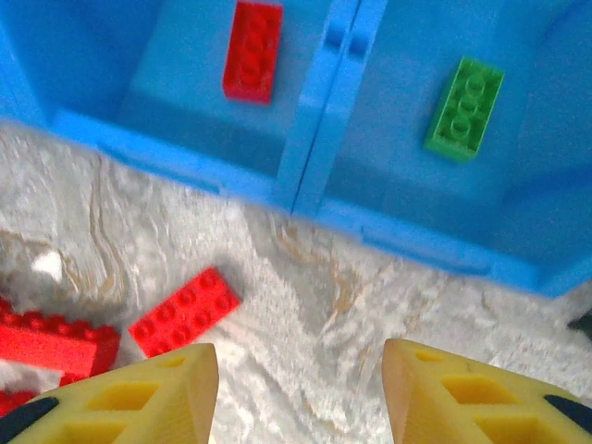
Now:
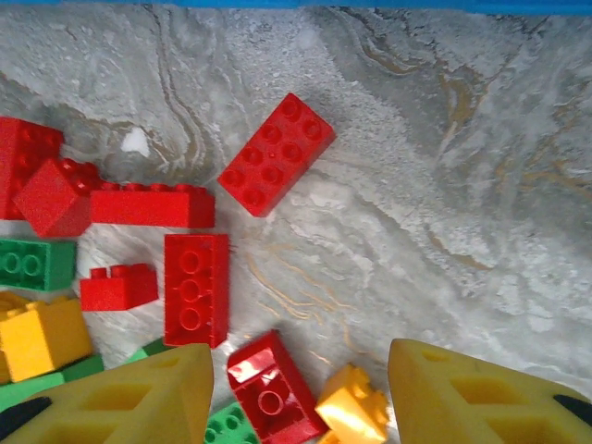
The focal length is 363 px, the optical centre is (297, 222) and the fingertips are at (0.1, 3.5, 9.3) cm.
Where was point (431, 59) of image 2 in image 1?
[327, 257]
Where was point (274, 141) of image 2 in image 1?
[188, 305]
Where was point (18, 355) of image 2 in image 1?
out of view
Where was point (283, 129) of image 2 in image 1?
[198, 296]
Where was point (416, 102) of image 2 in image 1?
[310, 288]
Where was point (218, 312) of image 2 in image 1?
out of view
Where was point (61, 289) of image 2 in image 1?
out of view
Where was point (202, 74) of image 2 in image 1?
[132, 218]
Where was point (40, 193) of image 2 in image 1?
out of view
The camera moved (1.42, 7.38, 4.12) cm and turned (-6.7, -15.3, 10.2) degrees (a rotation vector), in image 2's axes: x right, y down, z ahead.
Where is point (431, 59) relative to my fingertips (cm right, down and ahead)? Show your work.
Same point in image 1: (327, 257)
Lens distortion: small
Without the rotation = (327, 257) rotated by (6.7, 15.3, -10.2) degrees = (431, 200)
Parallax in y = 200 - 59 = 141 px
Pixels from centre = 200 - 222 = -22 px
Depth = (focal length * move down - pixels from centre * move ahead) / parallax = (363 * 7.38 - (-22) * 4.12) / 141 = (2678.94 - (-90.64)) / 141 = 2769.58 / 141 = 19.6 cm
Right of the camera = (x - centre x) * depth / focal length = (431 - 297) * 19.6 / 363 = 7.2 cm
Down from the camera = (y - centre y) * depth / focal length = (59 - 222) * 19.6 / 363 = -8.8 cm
Offset = (right, down, depth) - fingertips = (7.2, -8.8, 19.6) - (0.1, 3.5, 9.3) = (7.1, -12.3, 10.3) cm
Would closing now pinch that exact spot? no
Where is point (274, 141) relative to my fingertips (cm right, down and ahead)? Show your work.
Same point in image 1: (188, 305)
Lens distortion: small
Without the rotation = (188, 305) rotated by (6.7, 15.3, -10.2) degrees = (300, 268)
Parallax in y = 268 - 141 = 127 px
Pixels from centre = 268 - 222 = 46 px
Depth = (focal length * move down - pixels from centre * move ahead) / parallax = (363 * 7.38 - 46 * 4.12) / 127 = (2678.94 - 189.52) / 127 = 2489.42 / 127 = 19.6 cm
Right of the camera = (x - centre x) * depth / focal length = (274 - 297) * 19.6 / 363 = -1.2 cm
Down from the camera = (y - centre y) * depth / focal length = (141 - 222) * 19.6 / 363 = -4.4 cm
Offset = (right, down, depth) - fingertips = (-1.2, -4.4, 19.6) - (0.1, 3.5, 9.3) = (-1.3, -7.9, 10.3) cm
Would closing now pinch that exact spot? no
